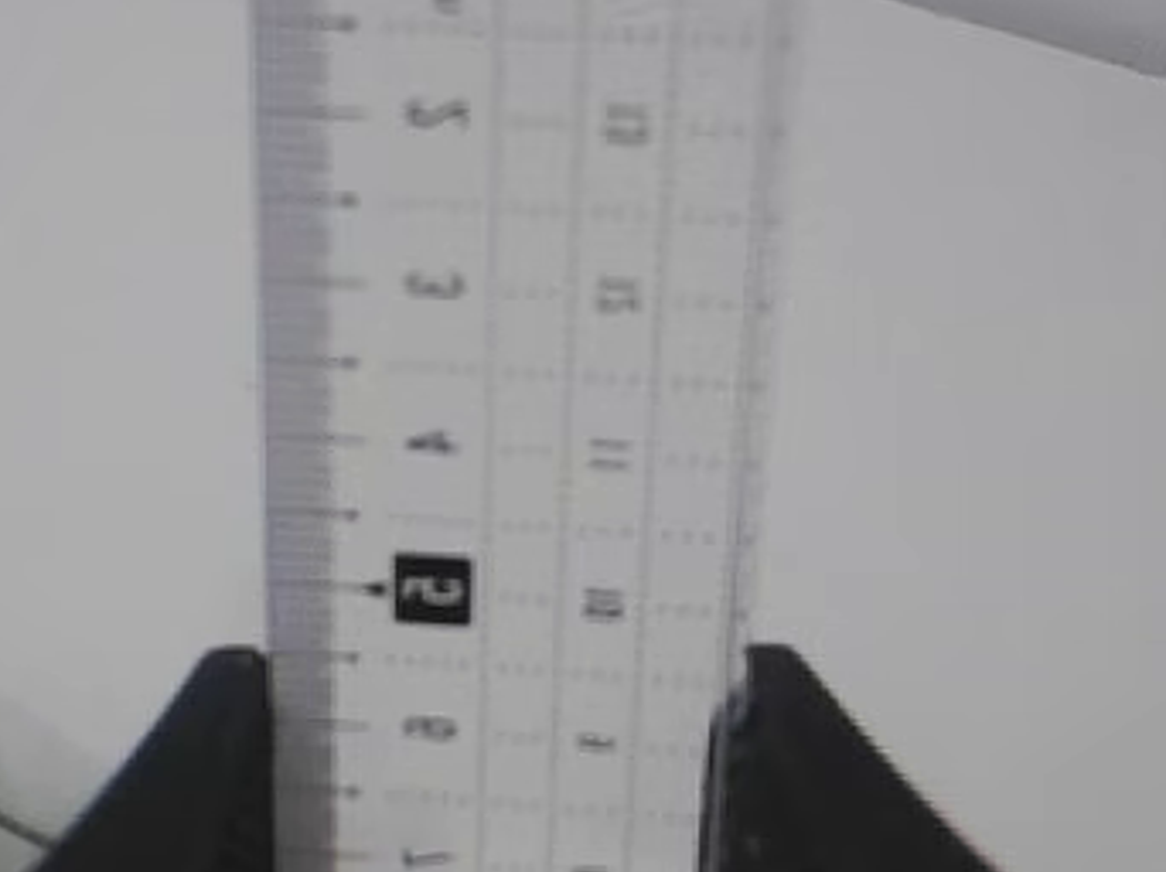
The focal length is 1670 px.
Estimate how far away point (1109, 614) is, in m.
0.457
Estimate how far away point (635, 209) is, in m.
0.098
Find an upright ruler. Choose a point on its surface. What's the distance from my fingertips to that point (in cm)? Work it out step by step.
Where the fingertips would meet: at (488, 694), depth ≈ 12.1 cm
Upright ruler: at (519, 376), depth ≈ 10.1 cm
Ahead = object depth - fingertip depth = 10.1 - 12.1 = -2.0 cm
Right of the fingertips ≈ 0.2 cm
Down from the fingertips ≈ -2.3 cm
Total distance = sqrt(ahead^2 + right^2 + down^2) = sqrt((-2.0)^2 + 0.2^2 + (-2.3)^2) = 3.1 cm
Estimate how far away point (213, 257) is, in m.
0.545
